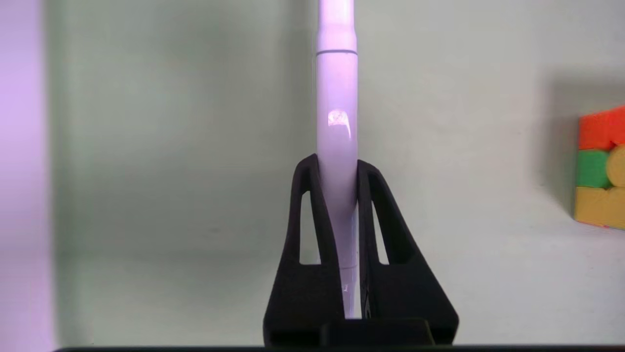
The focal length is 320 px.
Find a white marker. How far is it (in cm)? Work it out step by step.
Position in the image: (336, 97)
Endpoints: (318, 158), (357, 158)
Size in the image = 357 − 318 = 39 px
Physical size ≈ 1.7 cm
Depth = focal length × physical size ÷ size in the image = 320 × 1.7 ÷ 39 = 13.9 cm
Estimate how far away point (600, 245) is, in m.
0.166
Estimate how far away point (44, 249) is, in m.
0.185
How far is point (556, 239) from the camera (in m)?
0.167
